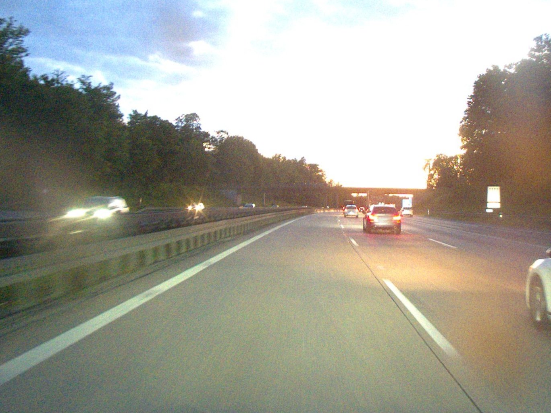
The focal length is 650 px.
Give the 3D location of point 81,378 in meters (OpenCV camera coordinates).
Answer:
(-1.63, 1.39, 5.64)

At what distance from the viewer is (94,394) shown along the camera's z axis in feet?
17.2

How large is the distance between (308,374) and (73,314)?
4.20m

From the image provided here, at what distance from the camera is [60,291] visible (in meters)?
11.1

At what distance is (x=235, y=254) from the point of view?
18647 millimetres

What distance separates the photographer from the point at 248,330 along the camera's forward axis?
7.69 m

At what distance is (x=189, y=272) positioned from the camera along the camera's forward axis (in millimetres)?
13771

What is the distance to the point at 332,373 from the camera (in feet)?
19.4

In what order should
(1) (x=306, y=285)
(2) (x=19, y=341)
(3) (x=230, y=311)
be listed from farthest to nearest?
(1) (x=306, y=285) > (3) (x=230, y=311) > (2) (x=19, y=341)

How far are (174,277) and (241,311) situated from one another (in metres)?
4.22

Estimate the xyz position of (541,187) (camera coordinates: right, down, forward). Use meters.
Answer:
(26.13, -1.75, 62.46)

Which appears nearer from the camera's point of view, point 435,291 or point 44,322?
point 44,322

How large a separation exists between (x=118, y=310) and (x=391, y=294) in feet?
14.4

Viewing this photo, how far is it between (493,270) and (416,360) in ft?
31.5

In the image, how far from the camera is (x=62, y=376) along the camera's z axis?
5.68 metres

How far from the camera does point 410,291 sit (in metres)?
11.0

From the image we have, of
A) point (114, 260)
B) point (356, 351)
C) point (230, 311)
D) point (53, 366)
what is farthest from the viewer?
point (114, 260)

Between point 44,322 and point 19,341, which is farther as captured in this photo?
point 44,322

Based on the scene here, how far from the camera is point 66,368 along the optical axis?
236 inches

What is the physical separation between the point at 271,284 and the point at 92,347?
5.40 meters

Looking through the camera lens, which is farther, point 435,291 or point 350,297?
point 435,291

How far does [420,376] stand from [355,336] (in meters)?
1.83

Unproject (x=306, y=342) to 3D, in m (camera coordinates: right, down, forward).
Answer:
(0.34, 1.41, 7.07)
